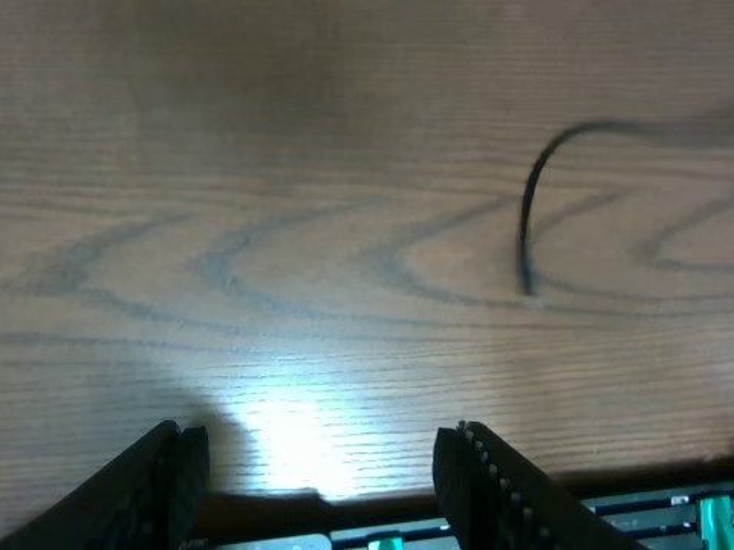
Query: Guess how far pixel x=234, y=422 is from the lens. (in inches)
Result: The depth is 12.5 inches.
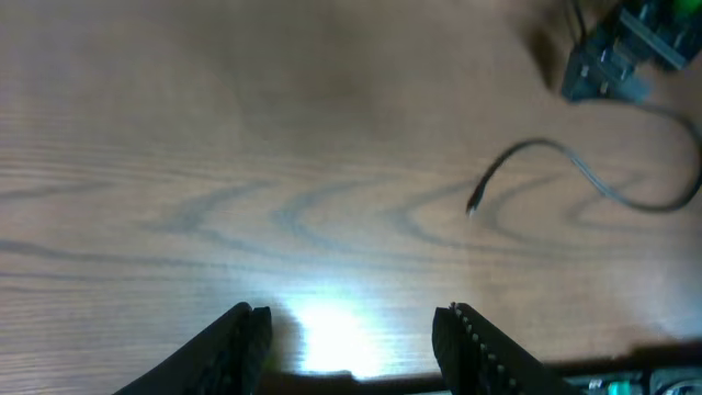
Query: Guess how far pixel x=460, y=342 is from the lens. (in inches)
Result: The depth is 3.4 inches.
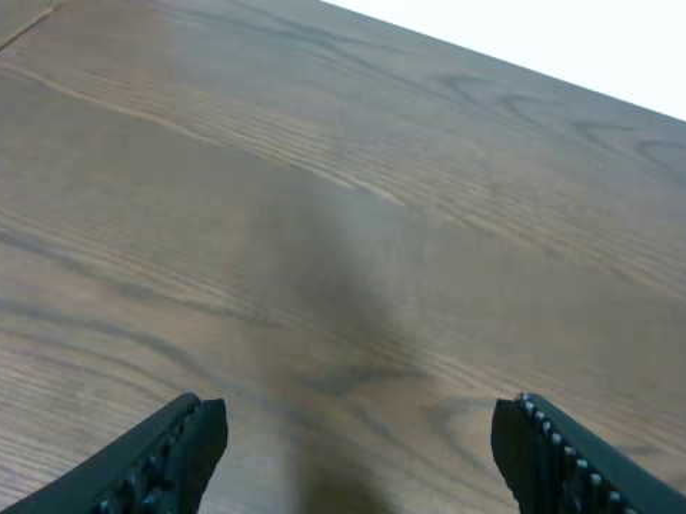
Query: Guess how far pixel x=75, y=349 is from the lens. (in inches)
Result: The depth is 15.3 inches.
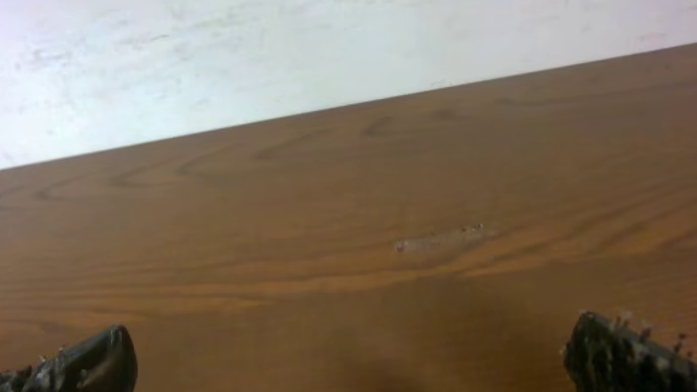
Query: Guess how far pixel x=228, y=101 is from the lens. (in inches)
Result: The depth is 23.8 inches.
